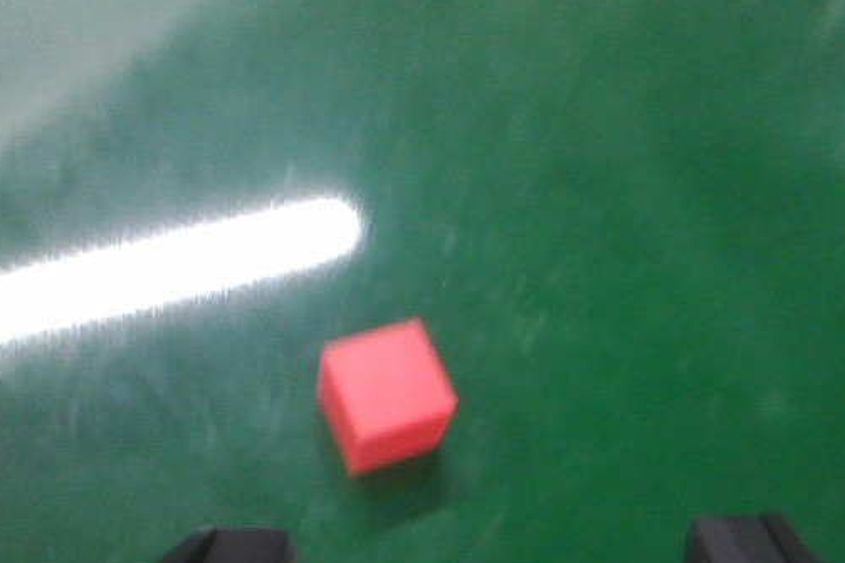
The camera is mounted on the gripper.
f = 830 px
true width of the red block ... 4.7cm
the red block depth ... 27.5cm
